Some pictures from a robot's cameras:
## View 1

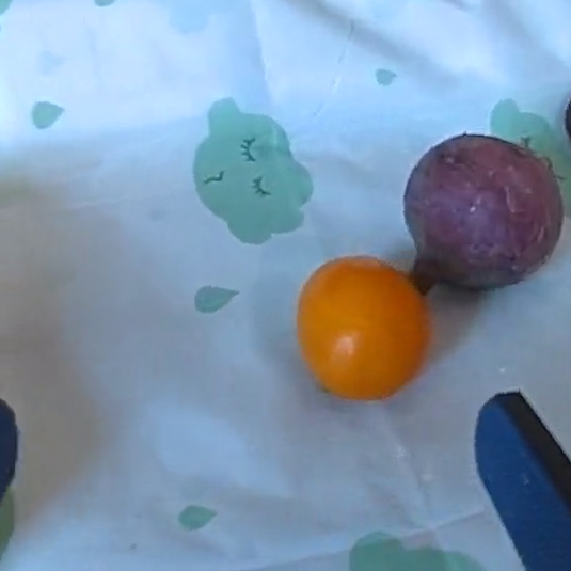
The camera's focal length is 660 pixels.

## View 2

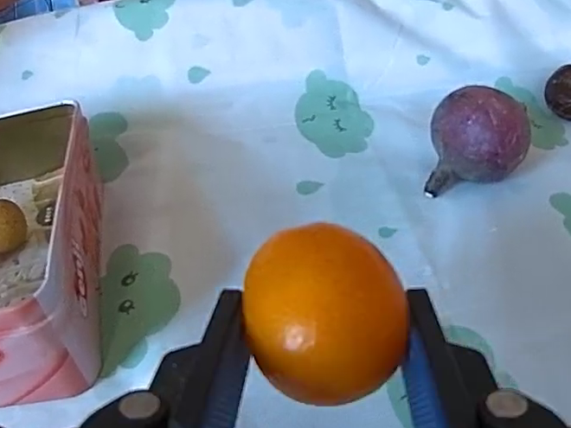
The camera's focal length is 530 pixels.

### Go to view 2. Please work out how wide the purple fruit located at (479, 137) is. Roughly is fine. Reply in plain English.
I'd estimate 0.05 m.

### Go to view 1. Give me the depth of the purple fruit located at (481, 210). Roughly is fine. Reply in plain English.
About 0.17 m.

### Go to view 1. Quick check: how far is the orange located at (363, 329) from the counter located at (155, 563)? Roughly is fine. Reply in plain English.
They're about 0.08 m apart.

